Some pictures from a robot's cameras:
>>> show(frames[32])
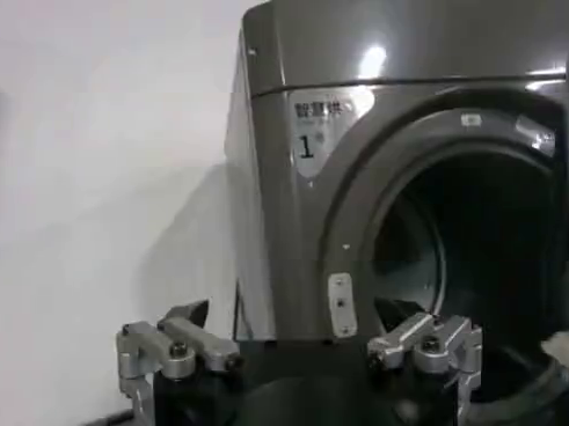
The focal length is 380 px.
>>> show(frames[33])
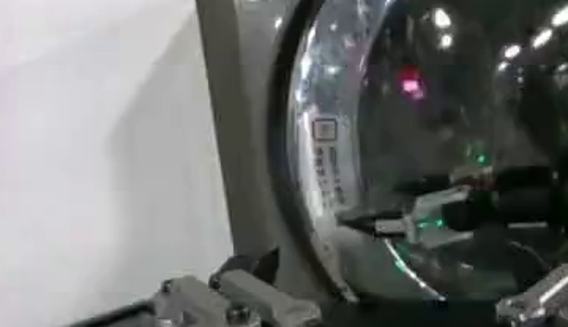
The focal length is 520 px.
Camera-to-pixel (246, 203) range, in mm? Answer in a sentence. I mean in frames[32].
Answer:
It's 657 mm away.
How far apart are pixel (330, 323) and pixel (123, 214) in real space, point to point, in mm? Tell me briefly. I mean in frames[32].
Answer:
Close to 914 mm.
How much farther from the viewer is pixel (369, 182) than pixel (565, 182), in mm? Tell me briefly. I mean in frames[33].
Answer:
by 186 mm
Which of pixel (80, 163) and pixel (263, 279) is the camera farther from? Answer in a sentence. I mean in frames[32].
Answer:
That would be pixel (80, 163).
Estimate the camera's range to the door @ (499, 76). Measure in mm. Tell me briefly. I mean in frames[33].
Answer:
587 mm or so.
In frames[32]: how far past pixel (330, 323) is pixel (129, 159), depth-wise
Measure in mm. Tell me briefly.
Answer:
721 mm.
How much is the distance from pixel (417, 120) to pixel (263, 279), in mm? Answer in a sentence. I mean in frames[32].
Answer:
It comes to 321 mm.
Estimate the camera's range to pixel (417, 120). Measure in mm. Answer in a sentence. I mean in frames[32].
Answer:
I'd estimate 560 mm.
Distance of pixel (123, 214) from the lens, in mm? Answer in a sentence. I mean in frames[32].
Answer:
I'd say 1205 mm.
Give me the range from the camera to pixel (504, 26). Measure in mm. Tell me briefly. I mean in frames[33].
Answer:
Roughly 582 mm.
